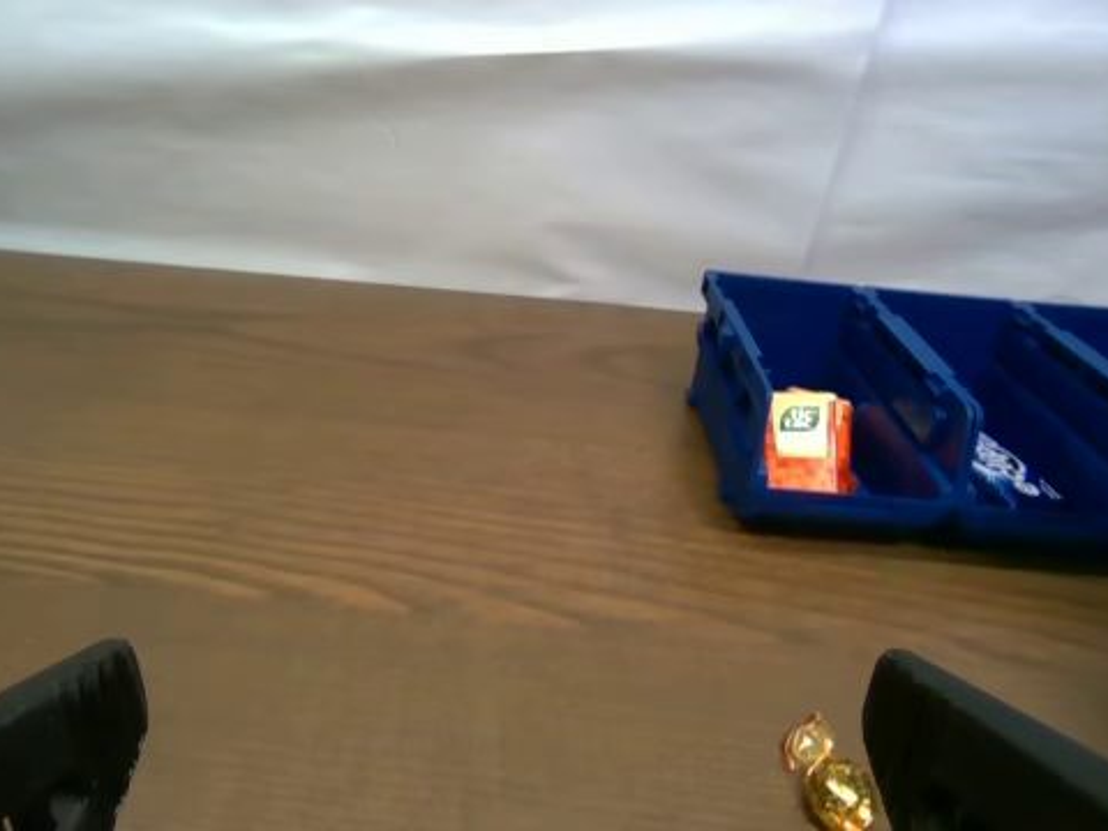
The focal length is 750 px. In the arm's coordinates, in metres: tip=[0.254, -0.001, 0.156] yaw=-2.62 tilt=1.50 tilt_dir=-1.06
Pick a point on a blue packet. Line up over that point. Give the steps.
Blue packet: at (1009, 485)
Where the gripper would land: below the image
Offset right in the image ≈ 0.275 m
Offset up in the image ≈ 0.274 m
Image right, in the arm's axes = (cos(yaw), sin(yaw)) = (cos(-2.62), sin(-2.62)) = (-0.867, -0.498)
Image up, in the arm's axes = (-sin(yaw), cos(yaw)) = (0.498, -0.867)
Move = offset right × image right + offset up × image up = 0.275 × (-0.867, -0.498) + 0.274 × (0.498, -0.867) = (-0.102, -0.375) m
Goal = tip + move = (0.254, -0.001) + (-0.102, -0.375) = (0.152, -0.376) m
Distance to move = √((-0.102)² + (-0.375)²) = 0.389 m
Lined up before moving (within 0.02 m)? 0.389 ≥ 0.02, so no
